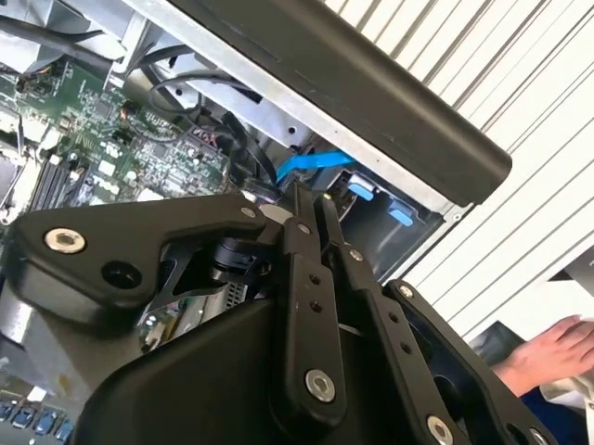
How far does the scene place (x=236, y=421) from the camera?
61mm

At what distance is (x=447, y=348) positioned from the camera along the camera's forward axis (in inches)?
3.93

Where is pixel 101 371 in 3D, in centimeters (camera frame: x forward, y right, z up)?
(6.3, -3.3, -2.6)

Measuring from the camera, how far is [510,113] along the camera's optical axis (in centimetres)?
34.4

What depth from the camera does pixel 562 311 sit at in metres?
0.602

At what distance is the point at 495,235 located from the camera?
1.360 ft

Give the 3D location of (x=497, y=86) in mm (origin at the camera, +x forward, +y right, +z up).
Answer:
(331, 183, 122)

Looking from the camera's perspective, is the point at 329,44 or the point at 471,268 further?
the point at 471,268

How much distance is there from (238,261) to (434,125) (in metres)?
0.131

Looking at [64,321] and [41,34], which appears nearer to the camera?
[64,321]

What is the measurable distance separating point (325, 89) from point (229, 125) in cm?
17.6

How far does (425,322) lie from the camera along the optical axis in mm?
108

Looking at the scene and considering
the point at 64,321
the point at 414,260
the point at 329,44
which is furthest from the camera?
the point at 414,260

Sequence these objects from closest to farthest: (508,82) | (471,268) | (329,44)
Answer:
1. (329,44)
2. (508,82)
3. (471,268)

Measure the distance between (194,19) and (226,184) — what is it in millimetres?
209

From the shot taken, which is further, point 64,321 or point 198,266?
point 198,266

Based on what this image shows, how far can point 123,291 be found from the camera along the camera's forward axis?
0.217 ft

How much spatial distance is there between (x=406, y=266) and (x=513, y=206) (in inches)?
9.24

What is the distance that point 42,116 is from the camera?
1.083 feet

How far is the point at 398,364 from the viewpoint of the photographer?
0.078m

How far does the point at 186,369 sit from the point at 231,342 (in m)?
0.012

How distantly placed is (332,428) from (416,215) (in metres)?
0.181

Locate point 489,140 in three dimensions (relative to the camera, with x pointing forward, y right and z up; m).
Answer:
(0.198, 0.105, 0.044)
